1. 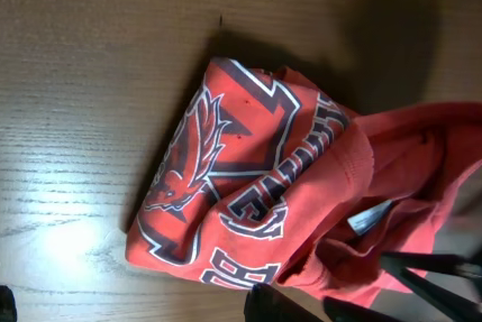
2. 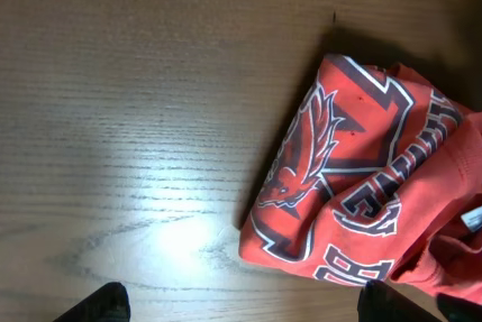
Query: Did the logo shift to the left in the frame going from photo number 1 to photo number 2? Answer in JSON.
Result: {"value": "no"}
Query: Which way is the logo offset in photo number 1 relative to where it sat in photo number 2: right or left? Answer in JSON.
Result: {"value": "left"}
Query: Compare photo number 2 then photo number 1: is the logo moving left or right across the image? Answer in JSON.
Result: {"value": "left"}
